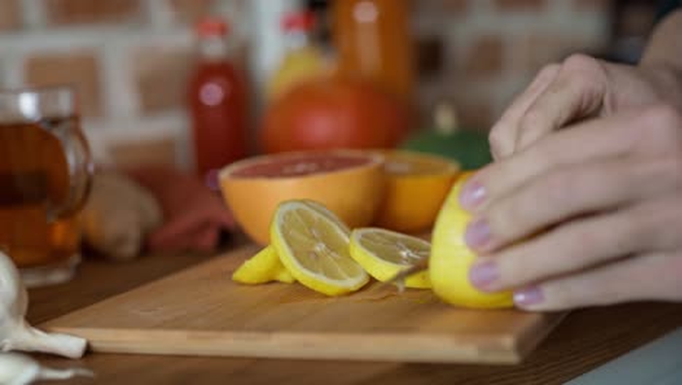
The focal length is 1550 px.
How broad is the red bottle at (216, 104)?
It measures about 5.1 centimeters.

Which is farther away in this picture, the ginger root or the red bottle at (216, 104)?
The red bottle is further.

What would you say the width of the ginger root is?
Around 6.4 centimeters, I'd say.

